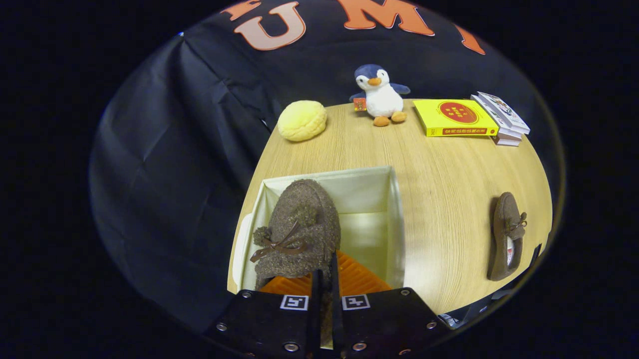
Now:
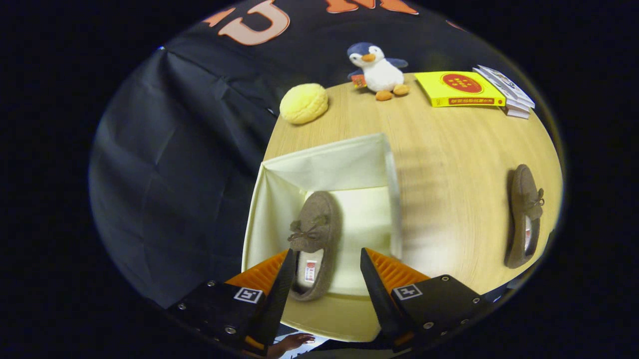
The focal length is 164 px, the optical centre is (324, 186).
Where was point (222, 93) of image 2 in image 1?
[221, 97]
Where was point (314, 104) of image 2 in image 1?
[313, 124]
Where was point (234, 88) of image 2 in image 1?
[233, 93]
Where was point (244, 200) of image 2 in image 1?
[228, 209]
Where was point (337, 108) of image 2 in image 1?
[334, 129]
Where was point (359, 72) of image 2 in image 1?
[362, 94]
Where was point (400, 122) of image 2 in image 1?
[394, 149]
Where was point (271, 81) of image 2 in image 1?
[270, 91]
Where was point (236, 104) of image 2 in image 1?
[232, 110]
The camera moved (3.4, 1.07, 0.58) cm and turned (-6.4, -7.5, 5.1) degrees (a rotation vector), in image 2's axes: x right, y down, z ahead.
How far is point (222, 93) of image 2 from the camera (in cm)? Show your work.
Match in image 1: (221, 97)
Lens distortion: too large to triangulate
Estimated depth ~ 62.3 cm
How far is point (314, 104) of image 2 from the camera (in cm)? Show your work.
Match in image 1: (313, 124)
Lens distortion: too large to triangulate
Estimated depth ~ 42.5 cm
